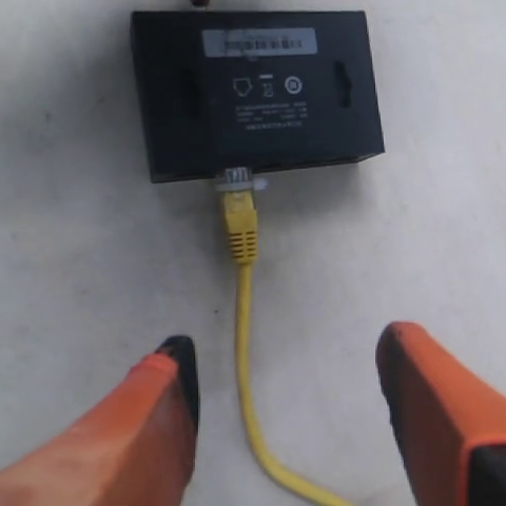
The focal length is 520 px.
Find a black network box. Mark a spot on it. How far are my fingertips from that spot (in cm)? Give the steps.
Where the fingertips would meet: at (294, 377), depth: about 12.0 cm
Black network box: at (265, 92), depth: about 17.0 cm
Forward = object depth - fingertip depth = 17.0 - 12.0 = 5.0 cm
Right of the fingertips: about -0.9 cm
Down from the fingertips: about -7.9 cm
Total distance = sqrt(forward^2 + right^2 + down^2) = sqrt(5.0^2 + (-0.9)^2 + (-7.9)^2) = 9.4 cm
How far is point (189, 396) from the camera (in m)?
0.109
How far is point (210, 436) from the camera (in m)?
0.183
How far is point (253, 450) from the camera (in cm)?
18.7
